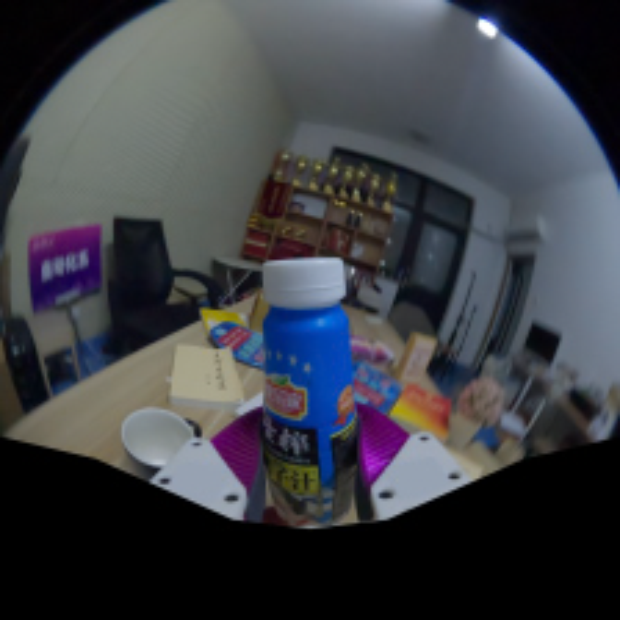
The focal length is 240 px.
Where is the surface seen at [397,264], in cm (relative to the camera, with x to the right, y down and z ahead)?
(121.8, -63.1, 325.9)

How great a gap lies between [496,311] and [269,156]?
13.459ft

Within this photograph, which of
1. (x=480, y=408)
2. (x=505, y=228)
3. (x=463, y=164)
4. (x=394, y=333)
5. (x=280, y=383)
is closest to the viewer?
(x=280, y=383)

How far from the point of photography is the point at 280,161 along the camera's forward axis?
2.894m

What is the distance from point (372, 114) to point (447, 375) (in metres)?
3.661

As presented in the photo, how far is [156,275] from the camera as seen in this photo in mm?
1266

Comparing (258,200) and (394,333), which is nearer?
(394,333)

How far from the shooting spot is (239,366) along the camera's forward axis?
1.773 ft

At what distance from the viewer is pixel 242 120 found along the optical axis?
5.832ft

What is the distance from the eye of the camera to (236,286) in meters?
2.699

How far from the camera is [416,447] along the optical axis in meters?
0.083

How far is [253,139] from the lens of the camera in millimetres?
2146

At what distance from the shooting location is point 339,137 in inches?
113.03

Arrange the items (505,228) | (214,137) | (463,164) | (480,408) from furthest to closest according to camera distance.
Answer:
(505,228), (463,164), (214,137), (480,408)

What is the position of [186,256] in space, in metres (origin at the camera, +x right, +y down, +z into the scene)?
(-1.165, -0.492, 2.010)

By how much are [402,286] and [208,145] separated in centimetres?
299.7

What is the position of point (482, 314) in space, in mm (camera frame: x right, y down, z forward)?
(2750, 88, 3160)

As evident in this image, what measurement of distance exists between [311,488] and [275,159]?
3540 millimetres

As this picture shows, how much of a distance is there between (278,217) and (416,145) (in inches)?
89.62

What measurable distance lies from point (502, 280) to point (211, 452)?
428.8cm

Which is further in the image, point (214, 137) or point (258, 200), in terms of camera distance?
point (258, 200)

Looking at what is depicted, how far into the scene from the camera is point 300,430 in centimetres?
9.2
